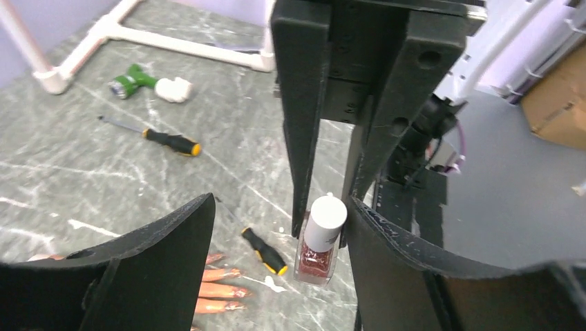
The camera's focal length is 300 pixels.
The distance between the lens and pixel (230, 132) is 56 cm.
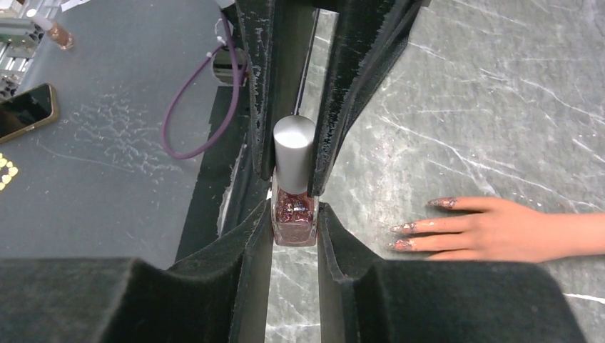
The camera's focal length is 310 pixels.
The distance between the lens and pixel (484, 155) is 41 cm.
